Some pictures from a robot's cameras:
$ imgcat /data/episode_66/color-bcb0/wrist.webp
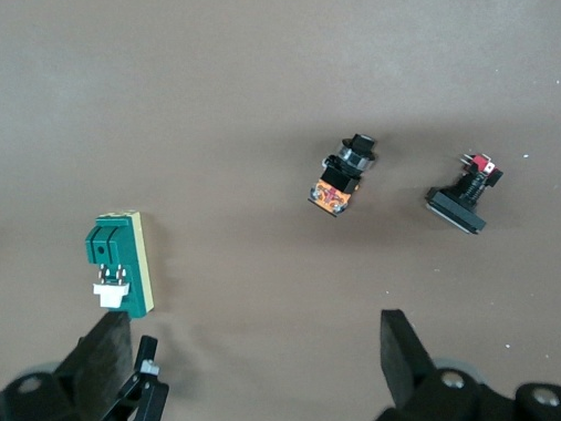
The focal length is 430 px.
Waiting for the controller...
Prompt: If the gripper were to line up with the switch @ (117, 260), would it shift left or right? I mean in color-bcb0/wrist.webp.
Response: left

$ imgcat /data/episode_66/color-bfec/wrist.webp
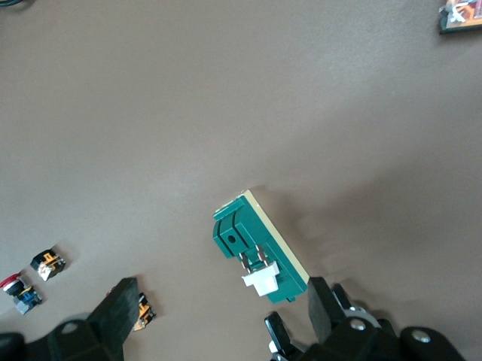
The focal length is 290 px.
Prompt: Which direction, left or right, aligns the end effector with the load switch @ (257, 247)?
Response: right

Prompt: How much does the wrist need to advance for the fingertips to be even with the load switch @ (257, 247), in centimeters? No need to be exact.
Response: 13

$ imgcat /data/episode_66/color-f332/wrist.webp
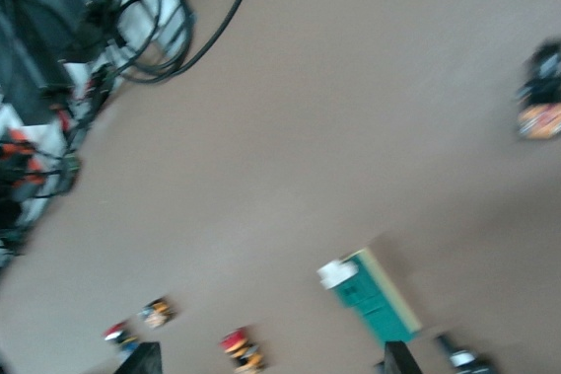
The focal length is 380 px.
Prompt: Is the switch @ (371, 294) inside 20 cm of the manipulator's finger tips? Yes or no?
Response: No.

